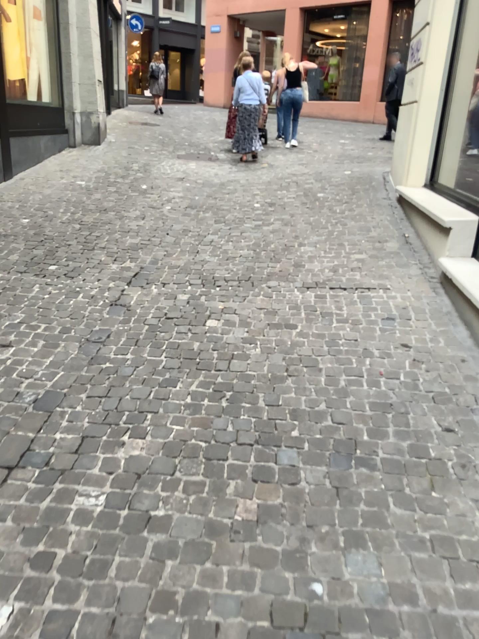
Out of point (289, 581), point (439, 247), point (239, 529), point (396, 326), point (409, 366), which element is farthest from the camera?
point (439, 247)

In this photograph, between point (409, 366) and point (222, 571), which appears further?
point (409, 366)

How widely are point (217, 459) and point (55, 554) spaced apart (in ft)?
2.32

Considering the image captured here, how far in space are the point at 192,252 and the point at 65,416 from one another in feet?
7.78

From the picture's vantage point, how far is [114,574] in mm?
1649

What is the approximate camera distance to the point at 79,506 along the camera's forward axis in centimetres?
191

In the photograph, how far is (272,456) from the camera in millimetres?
2182

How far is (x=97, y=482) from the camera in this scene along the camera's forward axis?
6.70 feet

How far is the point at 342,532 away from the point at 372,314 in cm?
184

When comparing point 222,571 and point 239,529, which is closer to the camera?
point 222,571

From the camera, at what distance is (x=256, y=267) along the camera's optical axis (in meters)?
4.23

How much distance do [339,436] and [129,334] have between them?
1.48 m

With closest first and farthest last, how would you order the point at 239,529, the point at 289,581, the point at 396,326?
the point at 289,581, the point at 239,529, the point at 396,326

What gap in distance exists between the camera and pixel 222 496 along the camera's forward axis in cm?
197

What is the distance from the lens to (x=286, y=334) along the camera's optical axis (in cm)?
320

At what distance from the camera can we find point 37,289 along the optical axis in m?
3.76

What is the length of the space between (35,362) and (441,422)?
210 centimetres

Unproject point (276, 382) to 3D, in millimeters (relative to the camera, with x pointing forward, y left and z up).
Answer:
(2707, -197, -357)

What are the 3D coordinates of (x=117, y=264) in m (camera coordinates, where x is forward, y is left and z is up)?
(4.27, 0.98, 0.39)

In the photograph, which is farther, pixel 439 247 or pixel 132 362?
pixel 439 247

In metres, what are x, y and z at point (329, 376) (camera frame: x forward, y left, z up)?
(2.75, -0.47, -0.34)

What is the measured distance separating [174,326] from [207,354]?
41 centimetres

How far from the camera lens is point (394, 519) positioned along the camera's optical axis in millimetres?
1882
